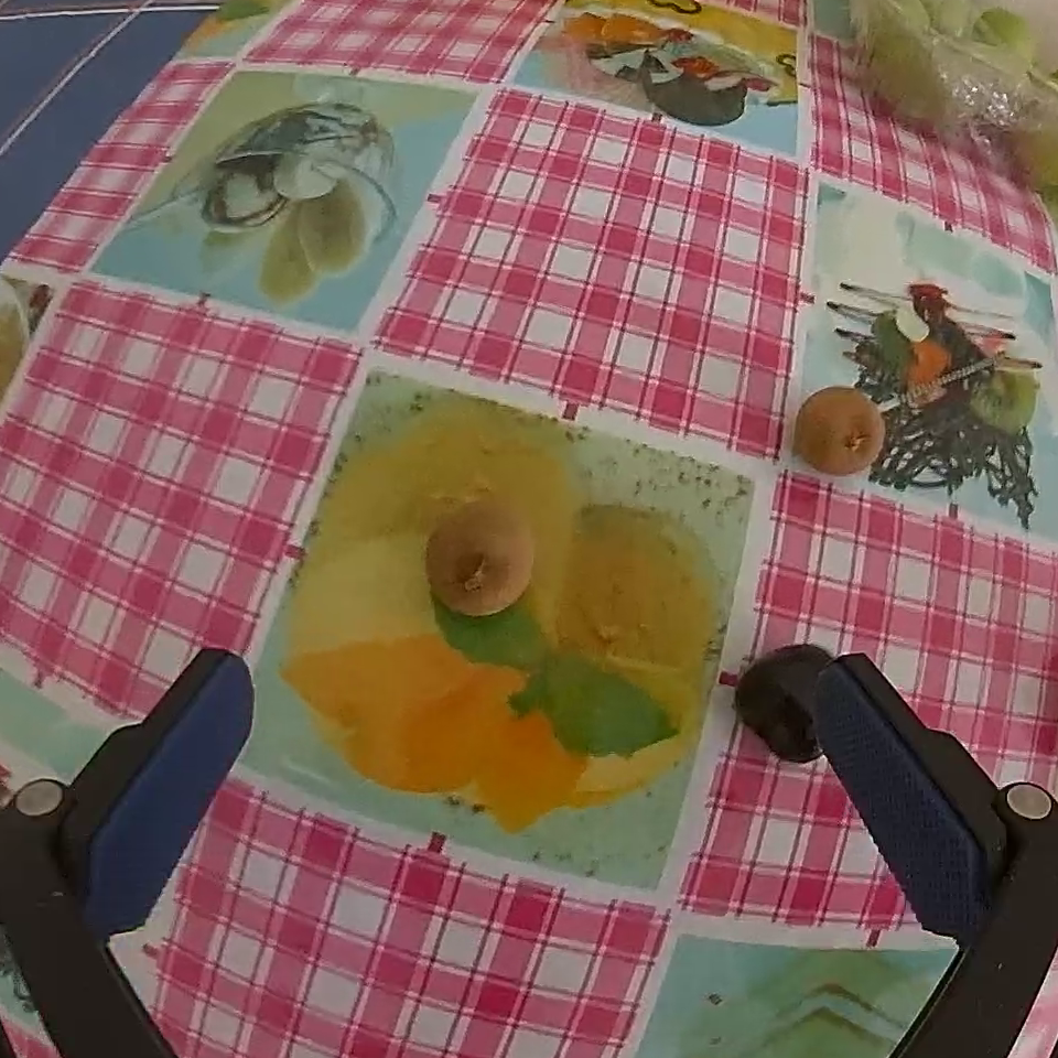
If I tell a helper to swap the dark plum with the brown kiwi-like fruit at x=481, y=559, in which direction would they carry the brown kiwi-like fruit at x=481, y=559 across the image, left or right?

Right

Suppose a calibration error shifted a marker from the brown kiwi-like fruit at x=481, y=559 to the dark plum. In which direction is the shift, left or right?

Right

